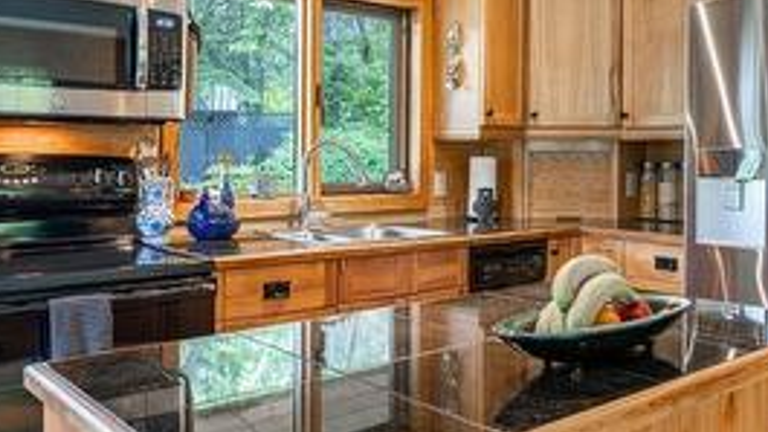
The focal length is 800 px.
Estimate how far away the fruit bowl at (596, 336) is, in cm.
124.9
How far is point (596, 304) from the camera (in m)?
1.332
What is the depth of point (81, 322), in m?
2.008
